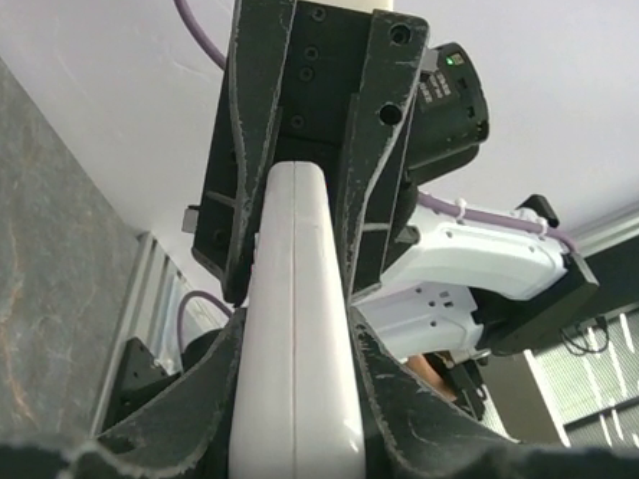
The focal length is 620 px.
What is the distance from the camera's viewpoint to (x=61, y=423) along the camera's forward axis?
0.490 m

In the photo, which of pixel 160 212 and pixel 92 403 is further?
pixel 160 212

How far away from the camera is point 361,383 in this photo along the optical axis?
0.096 metres

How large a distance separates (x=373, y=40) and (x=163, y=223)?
0.637 m

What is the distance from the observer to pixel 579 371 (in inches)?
184.36

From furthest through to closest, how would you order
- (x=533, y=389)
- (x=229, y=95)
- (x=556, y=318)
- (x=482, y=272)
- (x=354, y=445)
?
(x=533, y=389) > (x=556, y=318) > (x=482, y=272) > (x=229, y=95) > (x=354, y=445)

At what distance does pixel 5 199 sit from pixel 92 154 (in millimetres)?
197

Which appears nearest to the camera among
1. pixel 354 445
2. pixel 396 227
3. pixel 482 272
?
pixel 354 445

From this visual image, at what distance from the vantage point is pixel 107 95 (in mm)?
721

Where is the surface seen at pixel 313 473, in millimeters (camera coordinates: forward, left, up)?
(69, 1, -26)

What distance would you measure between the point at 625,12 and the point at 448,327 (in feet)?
1.525

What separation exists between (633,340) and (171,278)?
464.9 centimetres

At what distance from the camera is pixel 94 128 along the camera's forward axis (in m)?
0.731

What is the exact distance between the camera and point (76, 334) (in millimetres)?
565

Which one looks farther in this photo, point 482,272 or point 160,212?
point 160,212

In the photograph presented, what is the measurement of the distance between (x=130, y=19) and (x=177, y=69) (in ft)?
0.241

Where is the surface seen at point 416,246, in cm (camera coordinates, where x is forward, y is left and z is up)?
(40.3, -6.3, -0.5)

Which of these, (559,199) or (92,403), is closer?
(92,403)

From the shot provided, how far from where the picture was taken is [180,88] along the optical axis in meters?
0.727

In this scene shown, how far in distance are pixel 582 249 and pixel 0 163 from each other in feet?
2.442

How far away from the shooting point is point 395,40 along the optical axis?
0.224m

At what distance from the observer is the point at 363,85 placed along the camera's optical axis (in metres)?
0.214

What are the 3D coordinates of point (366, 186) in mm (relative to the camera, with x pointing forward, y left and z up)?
(191, -14, 16)
